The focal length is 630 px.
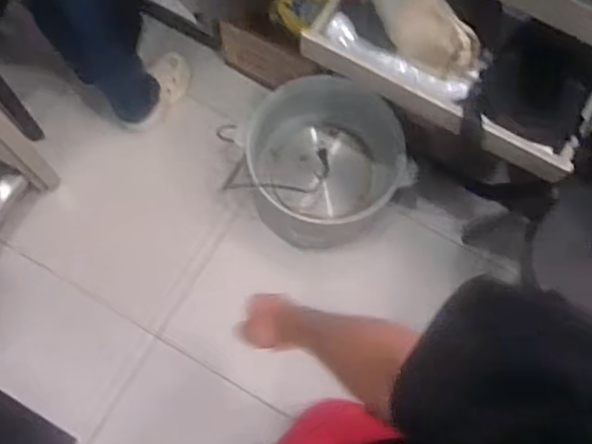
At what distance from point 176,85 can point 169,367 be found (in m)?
0.760

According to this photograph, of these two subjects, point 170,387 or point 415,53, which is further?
point 170,387

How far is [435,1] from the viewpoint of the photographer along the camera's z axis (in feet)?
3.633

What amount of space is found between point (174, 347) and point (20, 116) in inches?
27.13

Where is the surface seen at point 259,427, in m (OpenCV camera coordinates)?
(-0.092, 0.511, 1.537)

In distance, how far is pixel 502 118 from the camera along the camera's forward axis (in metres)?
1.238

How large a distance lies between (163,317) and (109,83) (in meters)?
0.607

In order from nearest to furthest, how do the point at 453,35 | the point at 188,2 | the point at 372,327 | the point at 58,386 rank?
the point at 372,327 < the point at 453,35 < the point at 58,386 < the point at 188,2

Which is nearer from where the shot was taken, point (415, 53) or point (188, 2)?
point (415, 53)

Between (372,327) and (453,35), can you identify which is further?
(453,35)

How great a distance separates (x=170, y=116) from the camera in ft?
5.688

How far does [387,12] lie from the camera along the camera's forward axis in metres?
1.167

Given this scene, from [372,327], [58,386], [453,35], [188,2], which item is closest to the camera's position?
[372,327]

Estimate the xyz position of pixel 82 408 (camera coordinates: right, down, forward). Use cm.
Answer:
(-53.5, 46.6, 154.0)

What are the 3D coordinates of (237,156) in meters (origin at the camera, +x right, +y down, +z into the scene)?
(-0.163, -0.180, 1.740)

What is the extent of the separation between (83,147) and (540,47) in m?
1.143

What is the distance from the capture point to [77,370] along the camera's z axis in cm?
156.1

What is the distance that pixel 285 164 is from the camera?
1.622 metres

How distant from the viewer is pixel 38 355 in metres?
1.556

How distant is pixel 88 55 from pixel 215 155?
428 mm

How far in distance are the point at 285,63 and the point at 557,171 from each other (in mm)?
721

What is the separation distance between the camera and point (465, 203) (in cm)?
167.4

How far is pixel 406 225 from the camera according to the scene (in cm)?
166.4
